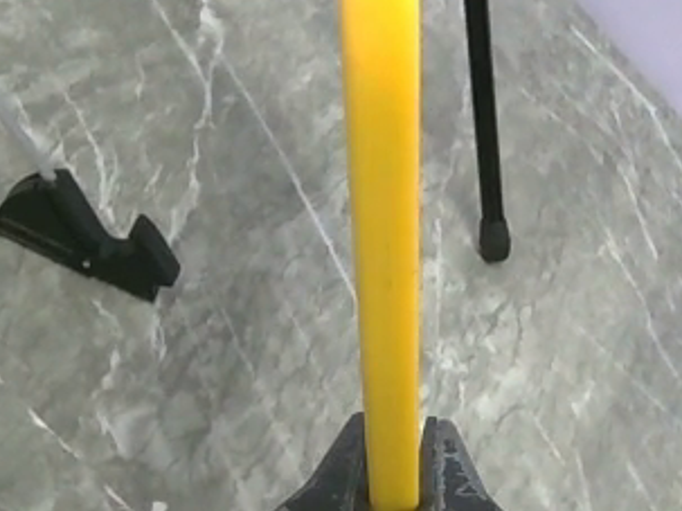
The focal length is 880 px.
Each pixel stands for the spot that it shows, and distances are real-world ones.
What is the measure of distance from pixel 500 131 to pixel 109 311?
31.8 cm

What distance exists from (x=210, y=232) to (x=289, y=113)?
10.5 centimetres

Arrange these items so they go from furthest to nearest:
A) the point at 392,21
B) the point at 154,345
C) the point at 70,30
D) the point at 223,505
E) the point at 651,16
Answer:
the point at 651,16 > the point at 70,30 > the point at 154,345 > the point at 223,505 > the point at 392,21

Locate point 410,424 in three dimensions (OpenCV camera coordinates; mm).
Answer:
(7, 18, 93)

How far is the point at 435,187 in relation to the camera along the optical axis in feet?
1.756

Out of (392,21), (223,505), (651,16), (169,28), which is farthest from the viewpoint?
(651,16)

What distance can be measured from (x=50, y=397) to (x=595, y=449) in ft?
0.959

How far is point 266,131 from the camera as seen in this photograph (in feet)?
1.604

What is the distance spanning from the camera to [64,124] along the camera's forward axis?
427mm

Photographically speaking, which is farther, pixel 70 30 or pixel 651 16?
pixel 651 16

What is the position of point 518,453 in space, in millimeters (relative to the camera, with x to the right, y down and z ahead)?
(94, 105, 453)

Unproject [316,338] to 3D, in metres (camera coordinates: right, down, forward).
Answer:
(-0.011, 0.041, 0.430)

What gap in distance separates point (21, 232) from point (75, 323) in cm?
4.2

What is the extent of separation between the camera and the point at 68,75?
1.458ft

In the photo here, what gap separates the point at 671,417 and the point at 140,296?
33.6cm

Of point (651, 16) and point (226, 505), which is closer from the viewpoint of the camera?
point (226, 505)

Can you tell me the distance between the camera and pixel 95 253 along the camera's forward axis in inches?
14.87

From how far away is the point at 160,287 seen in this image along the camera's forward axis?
401 mm

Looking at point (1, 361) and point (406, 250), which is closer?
point (406, 250)

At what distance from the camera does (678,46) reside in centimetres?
76.7

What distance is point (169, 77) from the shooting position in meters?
0.476

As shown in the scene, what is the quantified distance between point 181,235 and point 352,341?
96 mm

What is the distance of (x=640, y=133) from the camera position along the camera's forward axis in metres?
0.701
